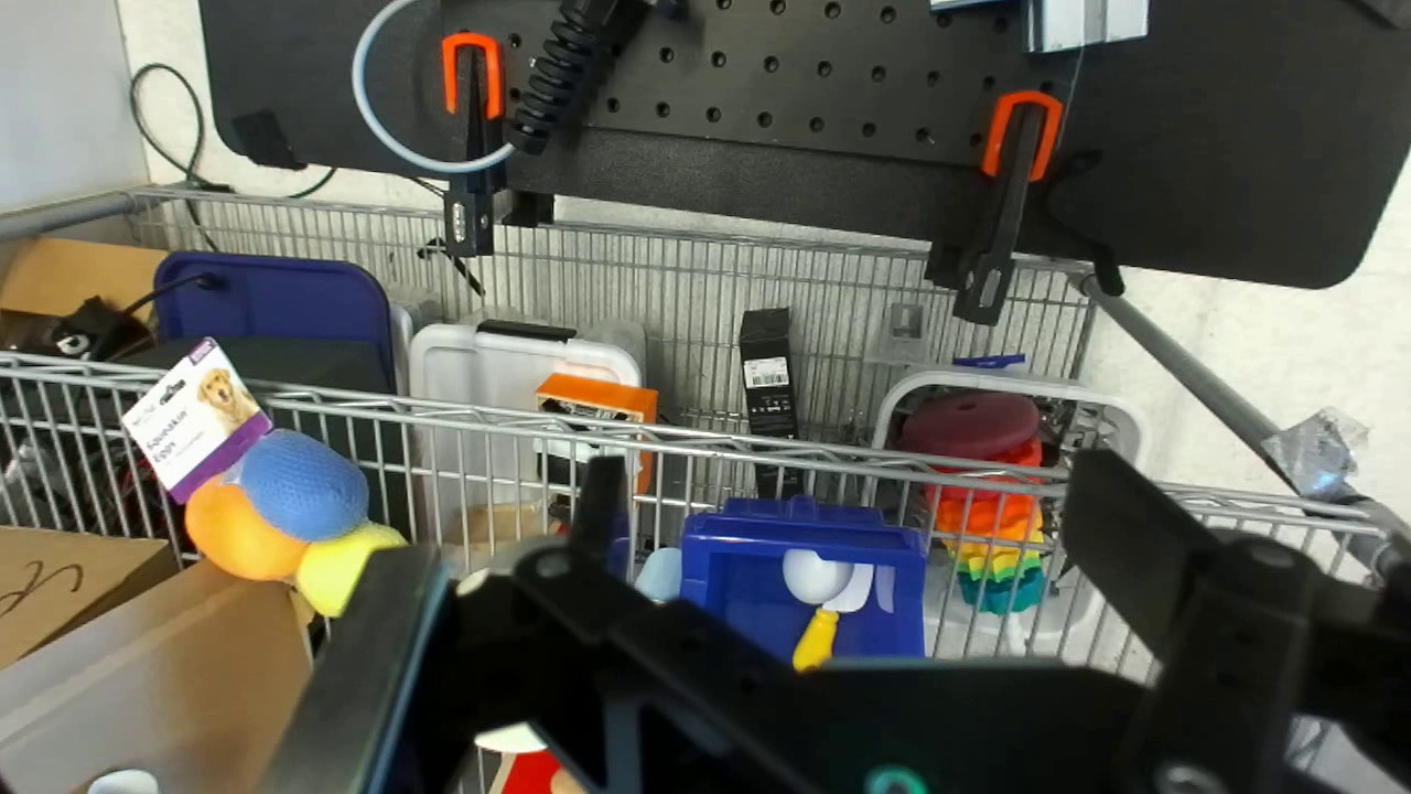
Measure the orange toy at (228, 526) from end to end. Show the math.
Actual span ≈ 8.1 cm
Endpoints: (192, 496), (286, 576)
Apparent span = √((286 − 192)² + (576 − 496)²) = 123 px
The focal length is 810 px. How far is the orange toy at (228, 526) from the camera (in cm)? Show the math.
Depth = focal length × actual span / apparent span = 810 × 8.1 / 123 = 53.3 cm
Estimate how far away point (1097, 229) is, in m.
0.403
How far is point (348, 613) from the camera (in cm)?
10.3
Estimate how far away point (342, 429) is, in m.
0.618
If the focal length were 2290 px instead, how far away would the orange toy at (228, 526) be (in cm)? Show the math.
Depth = focal length × actual span / apparent span = 2290 × 8.1 / 123 = 150.8 cm
